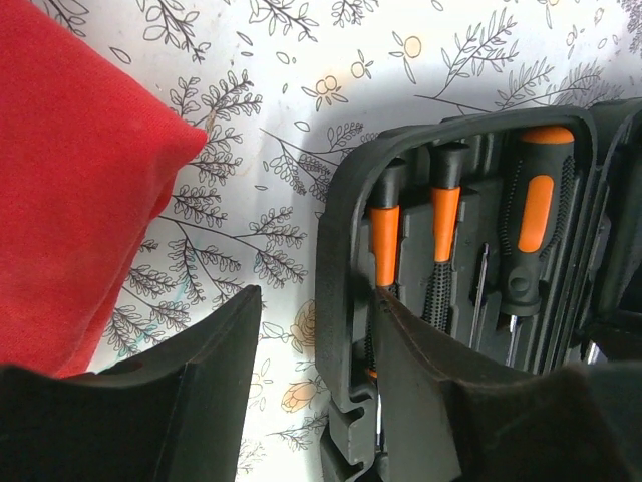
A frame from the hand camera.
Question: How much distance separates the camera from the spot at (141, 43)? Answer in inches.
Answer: Depth: 4.3 inches.

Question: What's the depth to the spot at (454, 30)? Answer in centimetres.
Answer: Roughly 16.1 centimetres from the viewpoint.

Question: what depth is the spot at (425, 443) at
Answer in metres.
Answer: 0.074 metres, roughly.

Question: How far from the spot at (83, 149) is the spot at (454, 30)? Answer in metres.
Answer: Around 0.148 metres, point to point.

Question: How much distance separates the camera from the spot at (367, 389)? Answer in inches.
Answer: The depth is 6.4 inches.

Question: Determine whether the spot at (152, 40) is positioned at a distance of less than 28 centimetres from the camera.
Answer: yes

